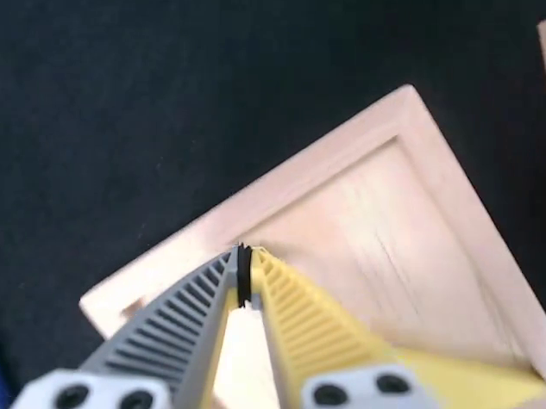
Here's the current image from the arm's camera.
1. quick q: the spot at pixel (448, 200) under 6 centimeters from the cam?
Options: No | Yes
No
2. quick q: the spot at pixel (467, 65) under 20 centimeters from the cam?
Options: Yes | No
Yes
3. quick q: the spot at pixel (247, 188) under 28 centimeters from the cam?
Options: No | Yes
Yes
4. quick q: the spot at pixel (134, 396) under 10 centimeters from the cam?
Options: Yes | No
Yes
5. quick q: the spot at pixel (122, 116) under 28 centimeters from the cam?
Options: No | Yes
Yes
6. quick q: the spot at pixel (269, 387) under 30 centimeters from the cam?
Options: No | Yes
Yes
